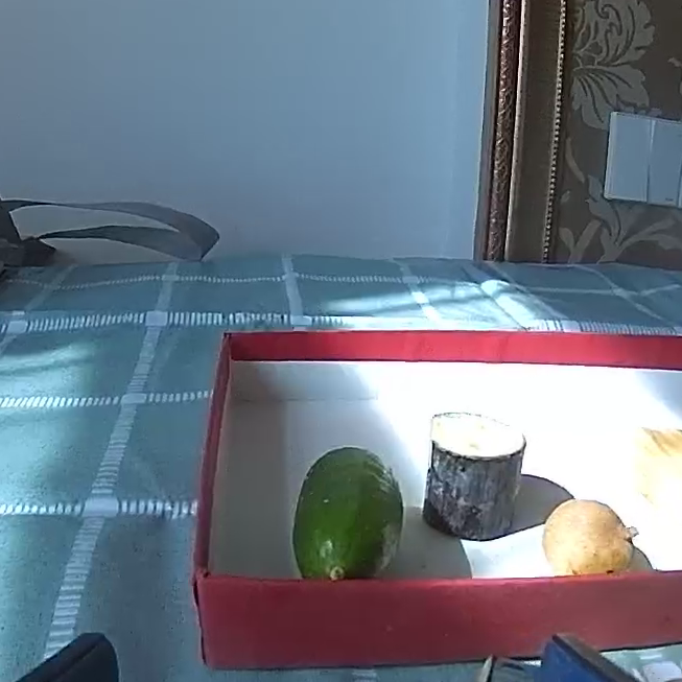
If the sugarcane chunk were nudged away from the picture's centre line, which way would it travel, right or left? right
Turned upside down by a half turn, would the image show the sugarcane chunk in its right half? no
